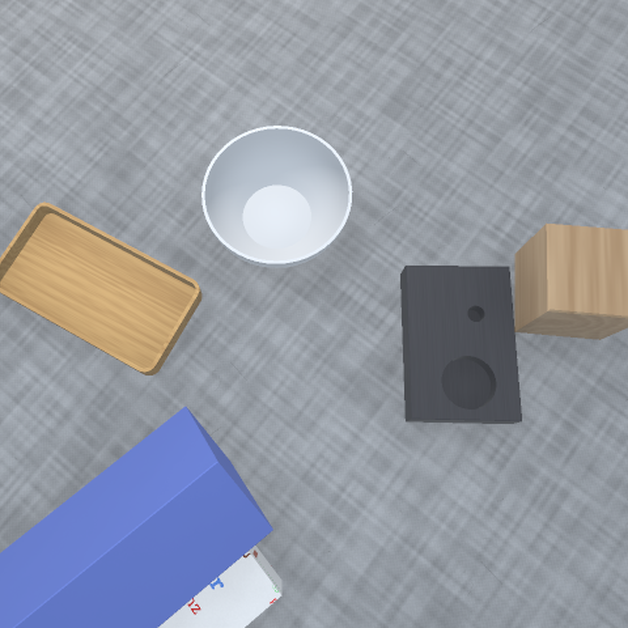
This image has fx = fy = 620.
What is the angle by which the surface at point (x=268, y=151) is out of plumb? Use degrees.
approximately 30 deg
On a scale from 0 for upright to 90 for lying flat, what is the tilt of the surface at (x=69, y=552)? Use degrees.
approximately 30 deg
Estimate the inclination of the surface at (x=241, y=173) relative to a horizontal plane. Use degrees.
approximately 50 deg
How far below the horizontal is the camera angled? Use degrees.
approximately 75 deg
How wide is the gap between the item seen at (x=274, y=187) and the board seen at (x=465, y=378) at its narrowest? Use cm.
approximately 4.4 centimetres
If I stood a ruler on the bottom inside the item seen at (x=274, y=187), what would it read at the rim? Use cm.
approximately 3.4 centimetres
